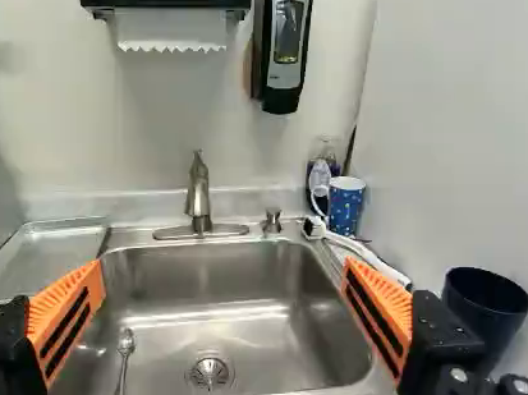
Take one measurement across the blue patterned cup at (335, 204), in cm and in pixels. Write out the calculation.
True size ≈ 13.9 cm
Edge pixels: (331, 230), (340, 177)
Size in the image = √((340 - 331)² + (230 - 177)²) = 54 px
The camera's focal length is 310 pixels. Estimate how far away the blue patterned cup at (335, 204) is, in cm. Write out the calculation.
Distance = focal length · true size / size in the image = 310 · 13.9 / 54 = 79.8 cm
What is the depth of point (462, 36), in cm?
47.5
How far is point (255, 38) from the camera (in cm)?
72.2
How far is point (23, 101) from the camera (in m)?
0.757
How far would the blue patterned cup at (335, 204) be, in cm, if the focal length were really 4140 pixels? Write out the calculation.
Distance = focal length · true size / size in the image = 4140 · 13.9 / 54 = 1065.7 cm
